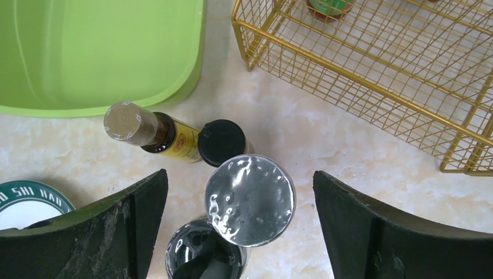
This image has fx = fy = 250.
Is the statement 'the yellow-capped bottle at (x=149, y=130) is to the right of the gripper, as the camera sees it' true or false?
false
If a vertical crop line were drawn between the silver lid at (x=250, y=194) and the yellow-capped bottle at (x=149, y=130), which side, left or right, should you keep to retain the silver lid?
right
